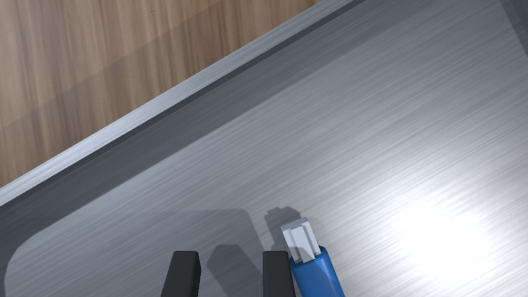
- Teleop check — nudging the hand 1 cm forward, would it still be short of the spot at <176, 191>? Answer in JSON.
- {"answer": true}
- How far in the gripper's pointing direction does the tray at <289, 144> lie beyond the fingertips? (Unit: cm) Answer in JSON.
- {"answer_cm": 4.0}
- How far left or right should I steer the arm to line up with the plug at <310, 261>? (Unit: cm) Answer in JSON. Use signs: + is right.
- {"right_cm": 3.2}
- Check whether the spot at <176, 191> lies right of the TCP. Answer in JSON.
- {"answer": false}
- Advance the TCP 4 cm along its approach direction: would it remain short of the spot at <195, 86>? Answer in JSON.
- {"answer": false}
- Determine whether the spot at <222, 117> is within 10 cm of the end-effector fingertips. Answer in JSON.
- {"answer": true}
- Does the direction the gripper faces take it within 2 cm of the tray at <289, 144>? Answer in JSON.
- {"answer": false}
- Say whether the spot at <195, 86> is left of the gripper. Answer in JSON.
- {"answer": true}
